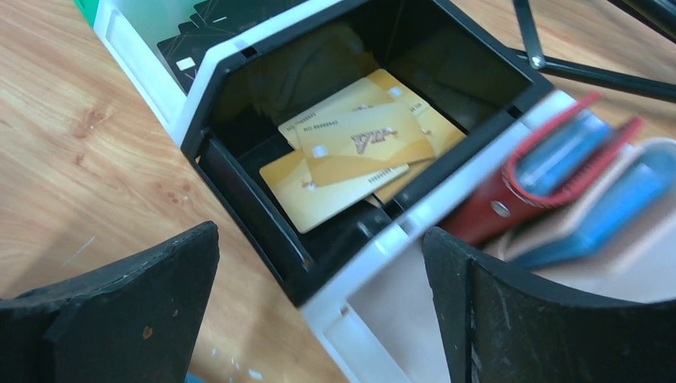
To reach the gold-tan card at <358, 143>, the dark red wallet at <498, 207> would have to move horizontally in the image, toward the left.
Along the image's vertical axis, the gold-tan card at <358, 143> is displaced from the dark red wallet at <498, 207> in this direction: up.
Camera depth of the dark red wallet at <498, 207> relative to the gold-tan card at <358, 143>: closer.
